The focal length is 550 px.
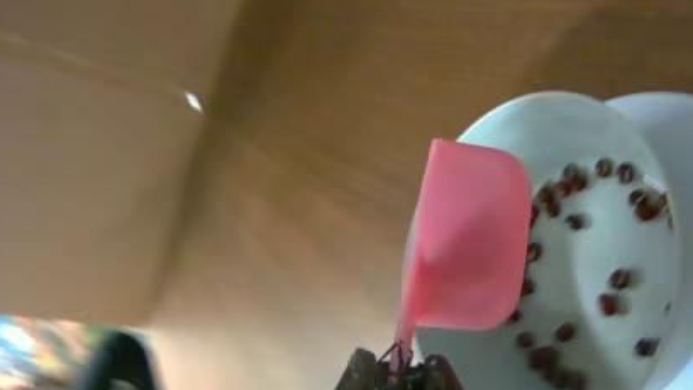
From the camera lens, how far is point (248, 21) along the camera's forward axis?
843 mm

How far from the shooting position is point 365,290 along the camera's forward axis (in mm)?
415

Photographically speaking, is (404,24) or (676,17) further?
(404,24)

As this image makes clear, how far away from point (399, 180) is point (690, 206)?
10.31 inches

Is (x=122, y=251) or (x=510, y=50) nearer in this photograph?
(x=510, y=50)

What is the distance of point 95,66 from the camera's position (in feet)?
2.781

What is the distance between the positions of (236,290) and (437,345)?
1.495 feet

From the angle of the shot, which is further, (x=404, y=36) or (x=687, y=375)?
(x=404, y=36)

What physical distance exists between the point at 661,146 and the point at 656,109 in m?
0.016

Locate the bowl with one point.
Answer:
(668, 302)

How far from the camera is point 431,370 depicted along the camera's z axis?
82mm

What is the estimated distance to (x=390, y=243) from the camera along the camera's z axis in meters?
0.401

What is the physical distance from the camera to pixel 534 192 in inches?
9.20

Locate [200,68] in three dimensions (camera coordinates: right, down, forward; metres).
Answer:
(-0.229, -0.202, 0.903)

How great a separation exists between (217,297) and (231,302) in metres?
0.049

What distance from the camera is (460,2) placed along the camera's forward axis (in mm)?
389

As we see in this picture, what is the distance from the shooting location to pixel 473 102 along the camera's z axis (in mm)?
353

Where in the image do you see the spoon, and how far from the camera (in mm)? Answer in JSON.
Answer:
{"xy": [465, 258], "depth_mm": 111}

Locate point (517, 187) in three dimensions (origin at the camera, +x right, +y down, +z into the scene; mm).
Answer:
(37, -2, 114)
